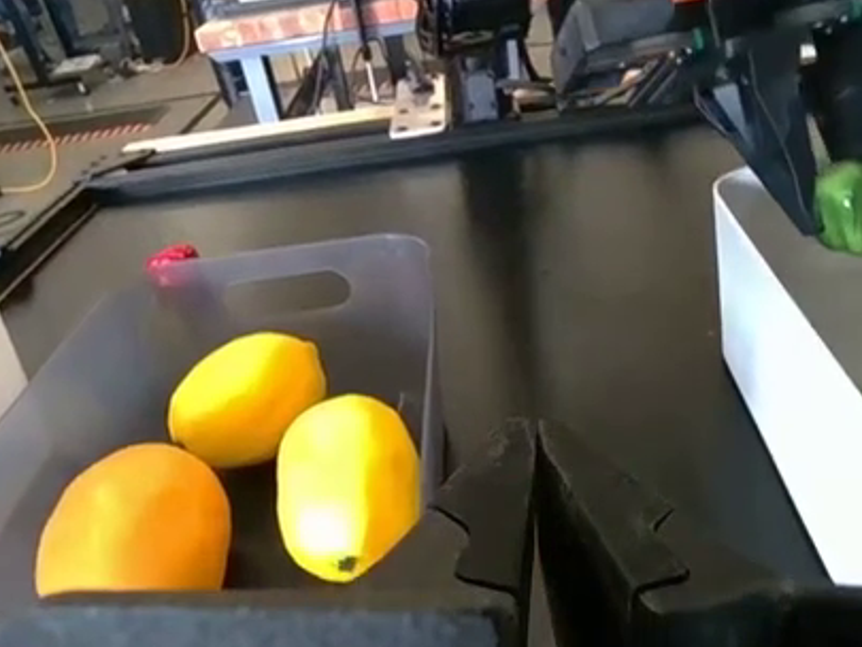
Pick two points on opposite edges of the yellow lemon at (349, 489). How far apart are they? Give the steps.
Real span ~ 4.7 cm
Opposite edges: (277, 489), (418, 489)
Span in the image = 418 - 277 = 141 px
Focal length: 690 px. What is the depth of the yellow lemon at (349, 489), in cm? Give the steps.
Distance from the camera = focal length * real span / span in the image = 690 * 4.7 / 141 = 23.0 cm
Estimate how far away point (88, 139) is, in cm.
376.7
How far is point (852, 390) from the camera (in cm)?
17.5
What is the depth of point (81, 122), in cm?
403.7
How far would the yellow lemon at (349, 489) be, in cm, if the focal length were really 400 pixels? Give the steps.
Distance from the camera = focal length * real span / span in the image = 400 * 4.7 / 141 = 13.3 cm
